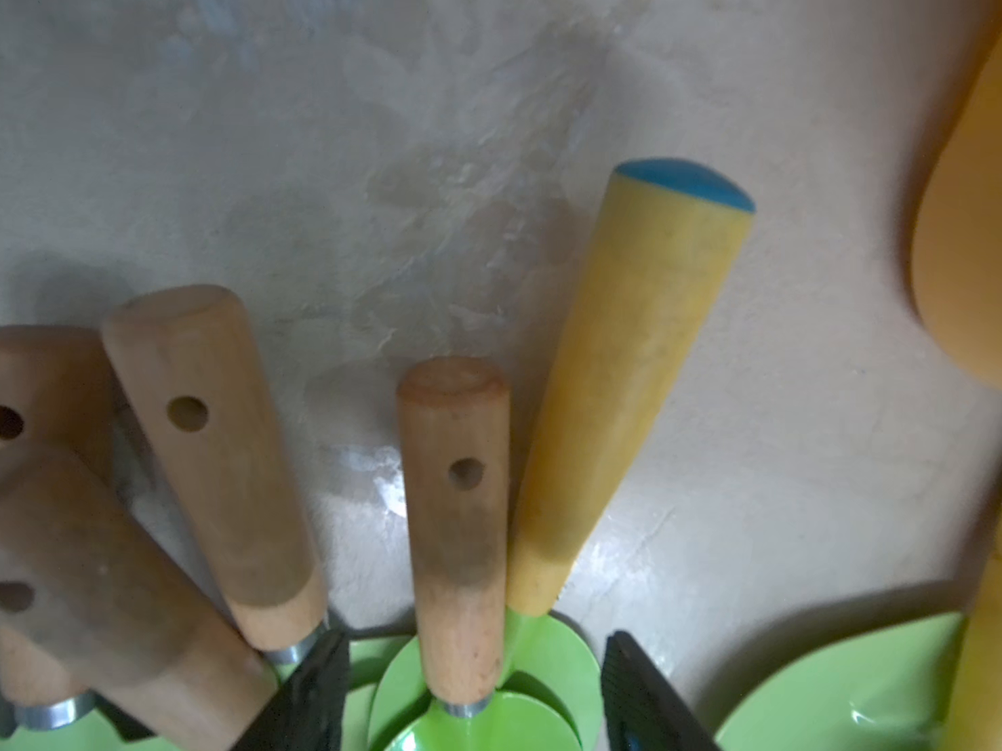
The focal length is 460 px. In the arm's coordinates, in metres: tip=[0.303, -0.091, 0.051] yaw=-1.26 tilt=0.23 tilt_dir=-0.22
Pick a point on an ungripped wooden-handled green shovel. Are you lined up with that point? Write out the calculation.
Ungripped wooden-handled green shovel: at (454, 534)
Going straight down, the gripper lands at: (486, 622)
Offset right in the picture: about -0.007 m
Offset up in the picture: about 0.024 m
Picture right, in the arm's axes = (cos(yaw), sin(yaw)) = (cos(-1.26), sin(-1.26)) = (0.306, -0.952)
Picture up, in the arm's axes = (-sin(yaw), cos(yaw)) = (0.952, 0.306)
Move = offset right * picture right + offset up * picture up = -0.007 * (0.306, -0.952) + 0.024 * (0.952, 0.306) = (0.021, 0.014) m
New position = tip + move = (0.303, -0.091) + (0.021, 0.014) = (0.324, -0.077) m
Distance to move = sqrt(0.021^2 + 0.014^2) = 0.025 m
Lined up (within 0.02 m)? 0.025 >= 0.02, so no
